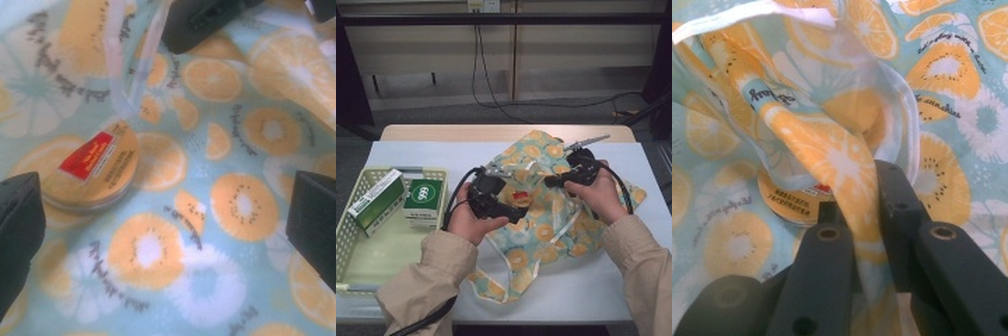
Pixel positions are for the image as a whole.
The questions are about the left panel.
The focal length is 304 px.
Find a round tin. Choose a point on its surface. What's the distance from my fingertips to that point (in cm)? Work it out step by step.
Where the fingertips would meet: at (163, 185), depth ~ 11.2 cm
Round tin: at (93, 171), depth ~ 18.1 cm
Forward = object depth - fingertip depth = 18.1 - 11.2 = 6.9 cm
Right of the fingertips ~ -3.5 cm
Down from the fingertips ~ -0.4 cm
Straight-line distance = sqrt(forward**2 + right**2 + down**2) = sqrt(6.9**2 + (-3.5)**2 + (-0.4)**2) = 7.7 cm
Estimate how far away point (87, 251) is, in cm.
17.7
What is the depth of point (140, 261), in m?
0.177
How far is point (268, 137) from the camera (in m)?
0.230
